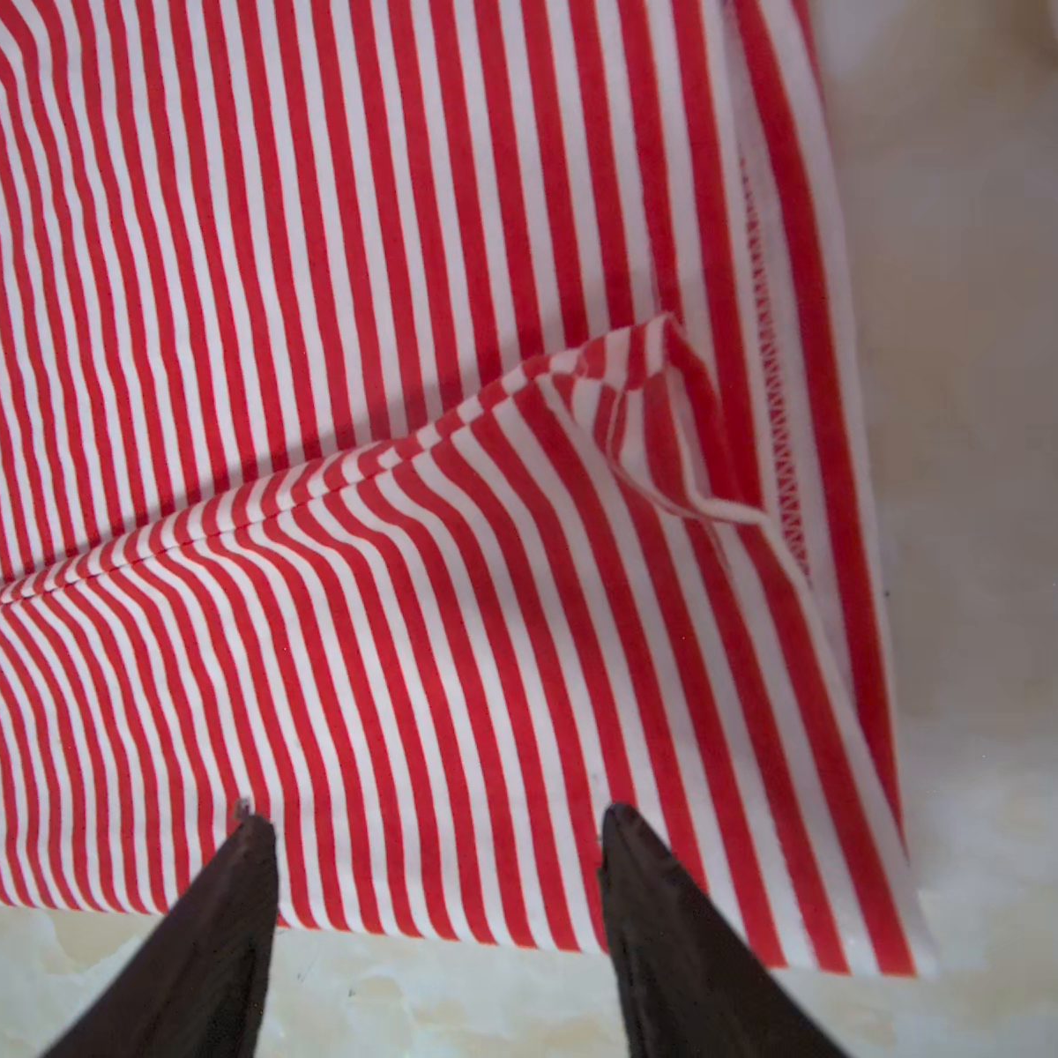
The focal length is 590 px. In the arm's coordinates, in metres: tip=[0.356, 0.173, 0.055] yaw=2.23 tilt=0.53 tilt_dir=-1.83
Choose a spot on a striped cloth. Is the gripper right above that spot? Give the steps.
Striped cloth: pixel (234, 391)
Where the gripper would land: (511, 738)
Offset right in the picture ≈ -0.075 m
Offset up in the picture ≈ 0.077 m
Picture right, in the arm's axes = (cos(yaw), sin(yaw)) = (cos(2.23), sin(2.23)) = (-0.612, 0.790)
Picture up, in the arm's axes = (-sin(yaw), cos(yaw)) = (-0.790, -0.612)
Move = offset right × picture right + offset up × picture up = -0.075 × (-0.612, 0.790) + 0.077 × (-0.790, -0.612) = (-0.015, -0.106) m
New position = tip + move = (0.356, 0.173) + (-0.015, -0.106) = (0.341, 0.067) m
Length of the move = √((-0.015)² + (-0.106)²) = 0.107 m
Lined up (within 0.02 m)? 0.107 ≥ 0.02, so no
